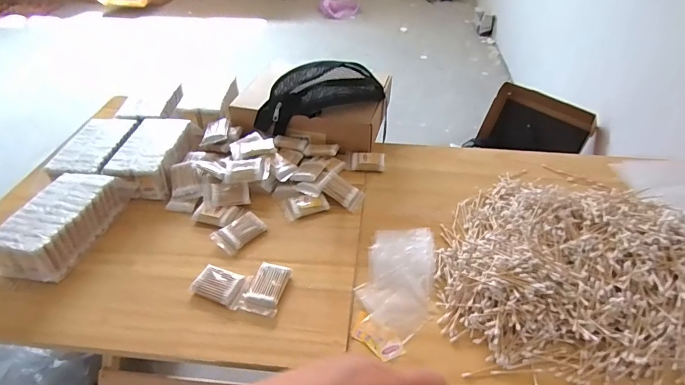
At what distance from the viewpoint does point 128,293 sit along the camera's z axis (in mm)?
696

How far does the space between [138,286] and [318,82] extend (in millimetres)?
561

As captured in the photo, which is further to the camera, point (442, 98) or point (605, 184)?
point (442, 98)

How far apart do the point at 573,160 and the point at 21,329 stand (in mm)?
1140

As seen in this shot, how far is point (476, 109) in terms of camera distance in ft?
7.09

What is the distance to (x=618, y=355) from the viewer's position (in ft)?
1.92

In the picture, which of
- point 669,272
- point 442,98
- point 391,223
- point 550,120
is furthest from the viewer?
point 442,98

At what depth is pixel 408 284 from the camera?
2.270 feet

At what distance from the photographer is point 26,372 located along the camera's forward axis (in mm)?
954

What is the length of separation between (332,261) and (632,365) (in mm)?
475

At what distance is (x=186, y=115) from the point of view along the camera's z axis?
1016 mm

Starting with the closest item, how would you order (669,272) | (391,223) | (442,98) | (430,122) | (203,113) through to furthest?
(669,272), (391,223), (203,113), (430,122), (442,98)

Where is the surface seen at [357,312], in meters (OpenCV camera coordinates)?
(0.024, 0.195, 0.661)

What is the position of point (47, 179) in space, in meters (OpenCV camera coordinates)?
(-0.608, -0.028, 0.843)

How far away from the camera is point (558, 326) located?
24.33 inches

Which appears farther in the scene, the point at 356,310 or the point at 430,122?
the point at 430,122

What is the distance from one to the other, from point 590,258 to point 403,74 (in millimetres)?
2191

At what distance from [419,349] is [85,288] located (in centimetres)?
57.5

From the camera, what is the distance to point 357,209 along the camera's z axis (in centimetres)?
83.5

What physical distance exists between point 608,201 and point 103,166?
997 millimetres

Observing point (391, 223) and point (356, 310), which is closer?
point (356, 310)

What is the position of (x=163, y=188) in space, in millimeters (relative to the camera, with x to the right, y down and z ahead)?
(-375, -8, 854)

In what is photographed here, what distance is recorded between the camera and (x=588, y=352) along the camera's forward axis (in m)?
0.60
